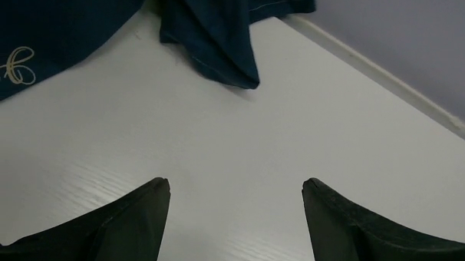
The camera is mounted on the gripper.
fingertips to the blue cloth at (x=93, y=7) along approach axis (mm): 196
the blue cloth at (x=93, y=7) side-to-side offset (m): 0.14 to the left
